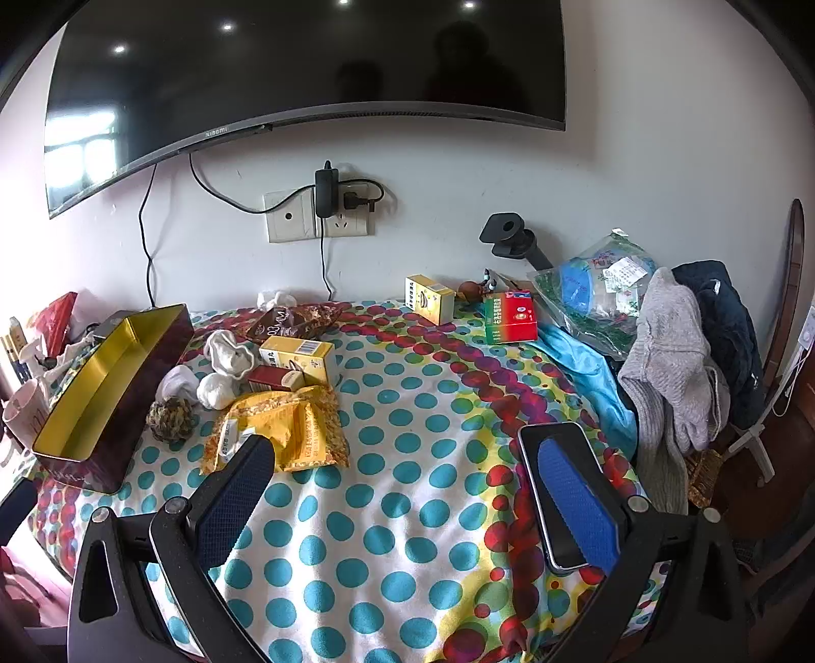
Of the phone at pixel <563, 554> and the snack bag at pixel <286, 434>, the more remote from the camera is the snack bag.
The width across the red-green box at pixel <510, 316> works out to 7.2 centimetres.
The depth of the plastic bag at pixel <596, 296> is 40.2 centimetres.
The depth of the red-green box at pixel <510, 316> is 41.8 centimetres.
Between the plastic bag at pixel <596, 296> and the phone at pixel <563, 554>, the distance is 36.3 centimetres.
